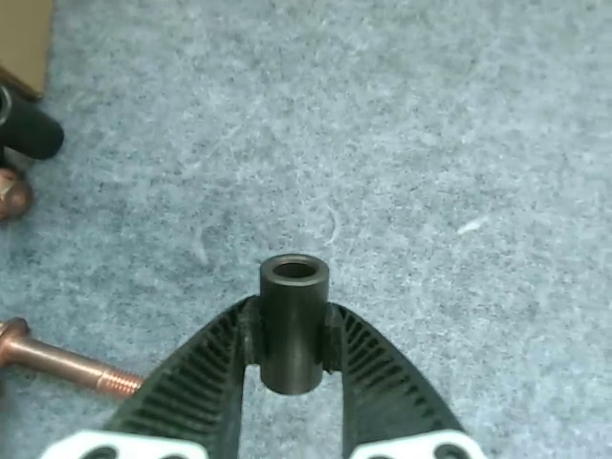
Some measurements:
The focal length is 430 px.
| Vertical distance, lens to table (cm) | 17 |
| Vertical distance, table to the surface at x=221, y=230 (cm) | 0 |
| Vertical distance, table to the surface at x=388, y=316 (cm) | 0 |
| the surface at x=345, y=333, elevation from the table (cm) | 6 |
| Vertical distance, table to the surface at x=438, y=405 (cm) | 8 |
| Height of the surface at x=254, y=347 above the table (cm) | 5 |
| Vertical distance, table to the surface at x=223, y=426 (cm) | 8 |
